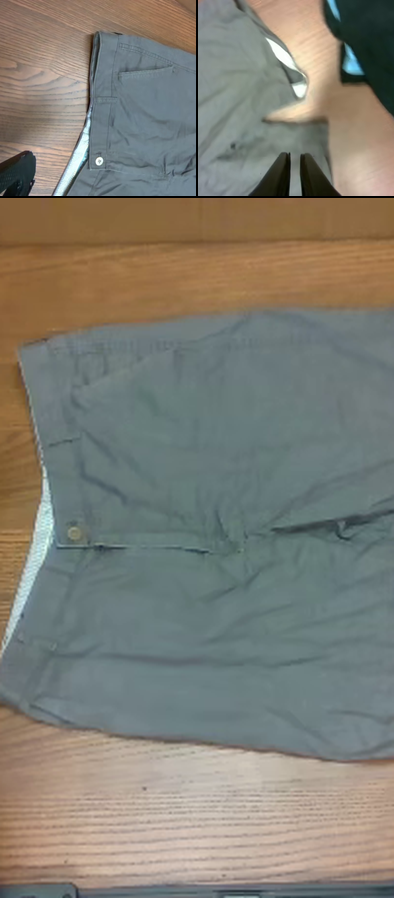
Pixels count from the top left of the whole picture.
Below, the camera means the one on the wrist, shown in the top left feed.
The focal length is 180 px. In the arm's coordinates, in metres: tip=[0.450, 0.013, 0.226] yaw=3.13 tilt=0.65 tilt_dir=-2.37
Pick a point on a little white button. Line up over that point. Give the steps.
Little white button: at (98, 160)
Where the gripper would land: (53, 115)
Gap right in the image ≈ 0.077 m
Gap up in the image ≈ -0.085 m
Image right, in the arm's axes = (cos(yaw), sin(yaw)) = (cos(3.13), sin(3.13)) = (-1.000, 0.012)
Image up, in the arm's axes = (-sin(yaw), cos(yaw)) = (-0.012, -1.000)
Move = gap right × image right + gap up × image up = 0.077 × (-1.000, 0.012) + (-0.085) × (-0.012, -1.000) = (-0.076, 0.086) m
Goal = tip + move = (0.450, 0.013) + (-0.076, 0.086) = (0.374, 0.099) m
Length of the move = √((-0.076)² + 0.086²) = 0.115 m
Already lined up (within 0.02 m)? 0.115 ≥ 0.02, so no
